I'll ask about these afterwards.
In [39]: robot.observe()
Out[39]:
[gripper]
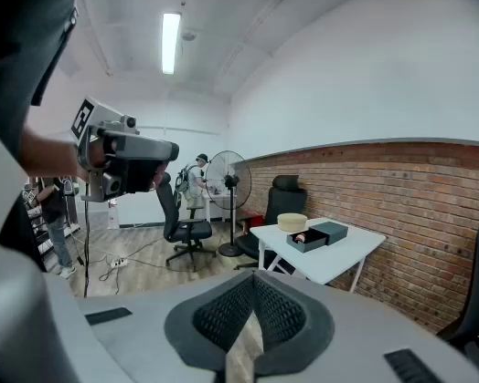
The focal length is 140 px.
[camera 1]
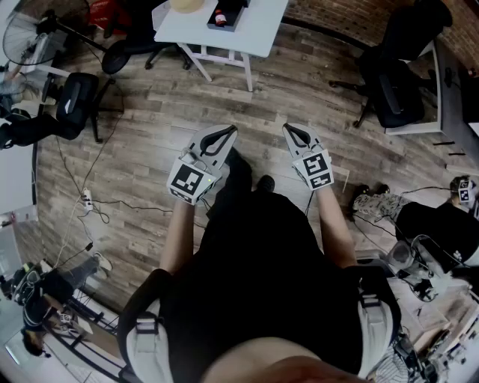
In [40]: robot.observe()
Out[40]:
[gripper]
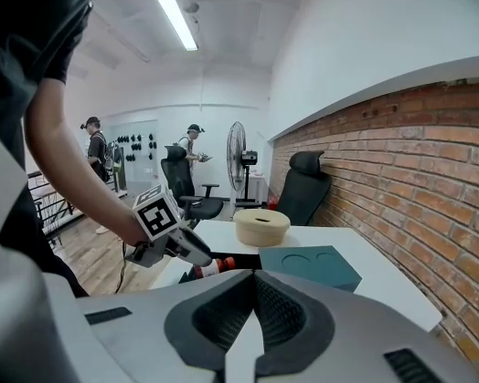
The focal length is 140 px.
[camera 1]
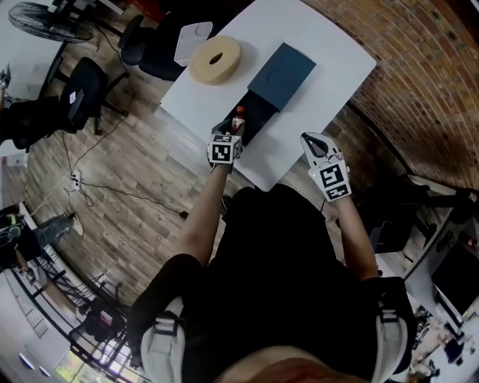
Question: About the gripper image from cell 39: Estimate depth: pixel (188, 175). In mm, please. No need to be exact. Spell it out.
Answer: Two thousand three hundred forty-seven millimetres.

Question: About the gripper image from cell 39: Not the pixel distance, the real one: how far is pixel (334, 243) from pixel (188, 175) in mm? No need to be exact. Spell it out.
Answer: Two thousand two hundred eighty-nine millimetres.

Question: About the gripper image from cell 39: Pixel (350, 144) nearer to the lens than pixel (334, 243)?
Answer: No.

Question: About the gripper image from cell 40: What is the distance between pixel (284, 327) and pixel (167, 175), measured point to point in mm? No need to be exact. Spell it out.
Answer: One thousand seven hundred nineteen millimetres.

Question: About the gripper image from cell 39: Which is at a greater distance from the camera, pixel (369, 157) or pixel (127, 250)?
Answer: Pixel (127, 250).

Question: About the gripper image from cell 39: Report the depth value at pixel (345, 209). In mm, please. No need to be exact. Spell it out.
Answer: One thousand ten millimetres.

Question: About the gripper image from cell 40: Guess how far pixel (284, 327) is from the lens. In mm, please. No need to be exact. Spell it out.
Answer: Fifty-two millimetres.

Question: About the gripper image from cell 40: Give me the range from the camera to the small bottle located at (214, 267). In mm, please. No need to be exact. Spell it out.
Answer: Three hundred sixteen millimetres.

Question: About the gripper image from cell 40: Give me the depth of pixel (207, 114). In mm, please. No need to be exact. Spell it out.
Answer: Two thousand nine hundred twenty-nine millimetres.

